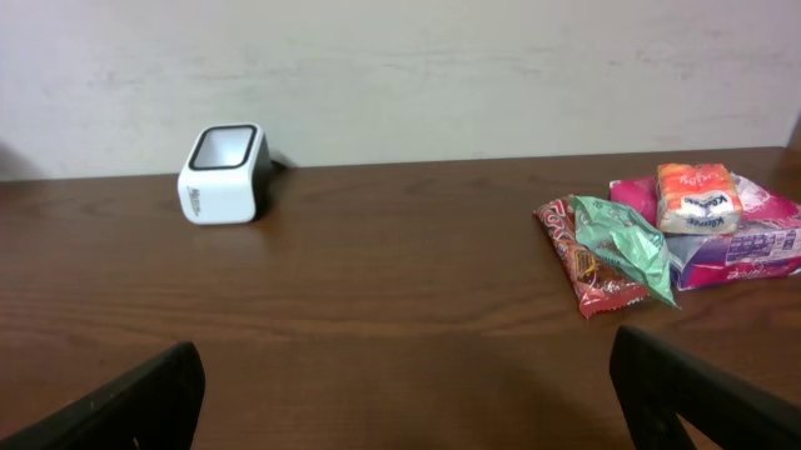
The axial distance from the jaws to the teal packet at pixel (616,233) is 242 millimeters.
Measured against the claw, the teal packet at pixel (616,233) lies right.
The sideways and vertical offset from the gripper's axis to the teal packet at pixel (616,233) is 187 millimeters right and 80 millimeters down.
